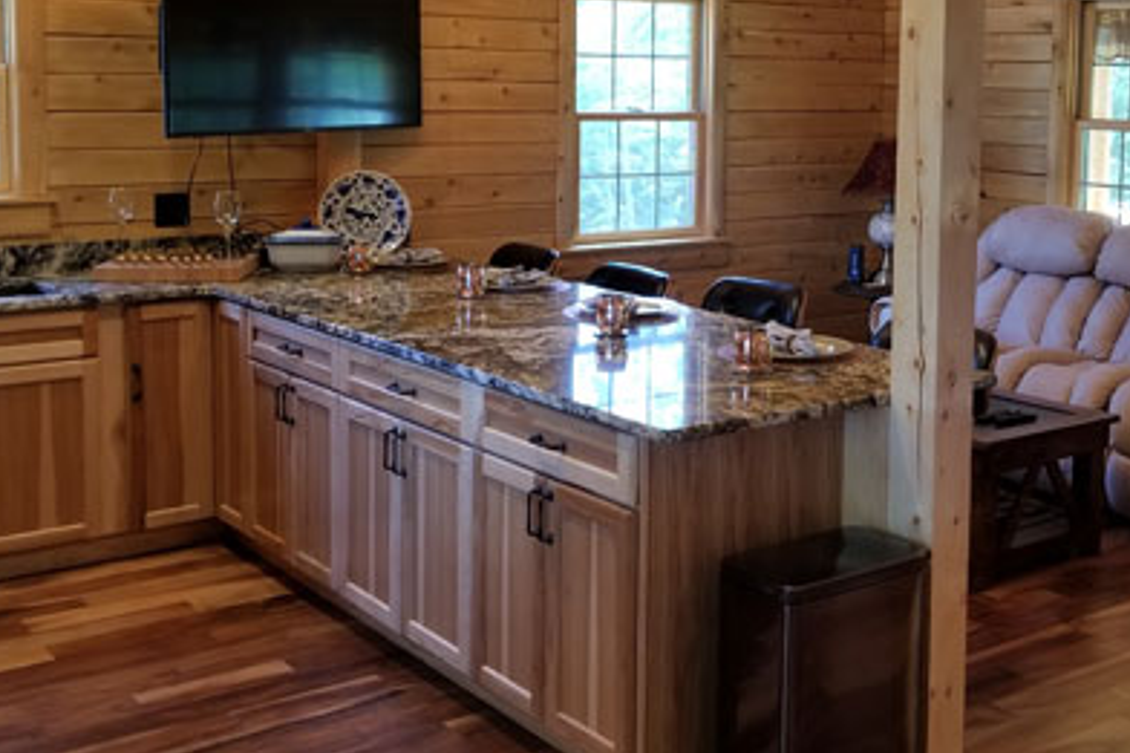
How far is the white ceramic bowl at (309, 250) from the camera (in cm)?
494.5
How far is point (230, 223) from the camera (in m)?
5.277
